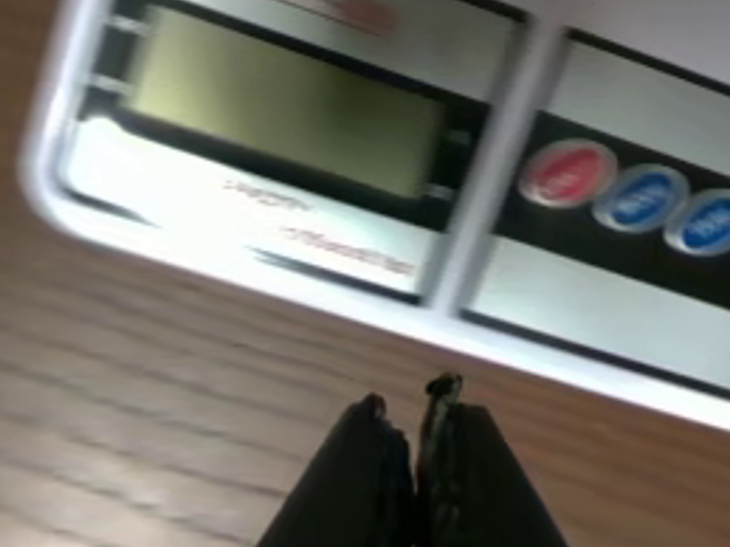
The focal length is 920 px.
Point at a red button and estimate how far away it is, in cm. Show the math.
Position in the image: (567, 176)
Edges: (534, 157), (602, 191)
Apparent size = √((602 − 534)² + (191 − 157)²) = 76 px
Actual size ≈ 1.4 cm
Distance from the camera = focal length × actual size ÷ apparent size = 920 × 1.4 ÷ 76 = 16.9 cm
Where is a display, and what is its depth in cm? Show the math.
Position in the image: (224, 83)
Edges: (140, 57), (433, 149)
Apparent size = √((433 − 140)² + (149 − 57)²) = 307 px
Actual size ≈ 5.2 cm
Distance from the camera = focal length × actual size ÷ apparent size = 920 × 5.2 ÷ 307 = 15.6 cm
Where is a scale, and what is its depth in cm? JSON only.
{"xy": [505, 63], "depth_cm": 15.8}
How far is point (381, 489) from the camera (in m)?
0.076
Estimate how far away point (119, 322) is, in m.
0.173
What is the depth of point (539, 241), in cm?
16.5
